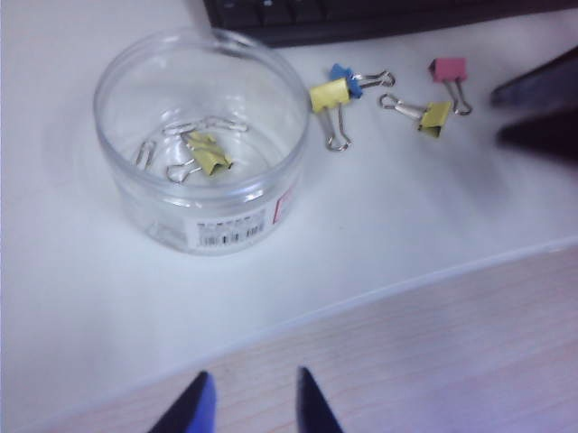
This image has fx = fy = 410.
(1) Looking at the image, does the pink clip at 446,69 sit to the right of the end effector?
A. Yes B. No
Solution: A. Yes
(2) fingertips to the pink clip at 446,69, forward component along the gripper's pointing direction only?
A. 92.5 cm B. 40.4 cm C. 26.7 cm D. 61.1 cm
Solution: C. 26.7 cm
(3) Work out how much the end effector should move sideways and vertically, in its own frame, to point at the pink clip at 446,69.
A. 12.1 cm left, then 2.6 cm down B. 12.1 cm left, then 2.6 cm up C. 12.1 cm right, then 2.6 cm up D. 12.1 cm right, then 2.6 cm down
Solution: C. 12.1 cm right, then 2.6 cm up
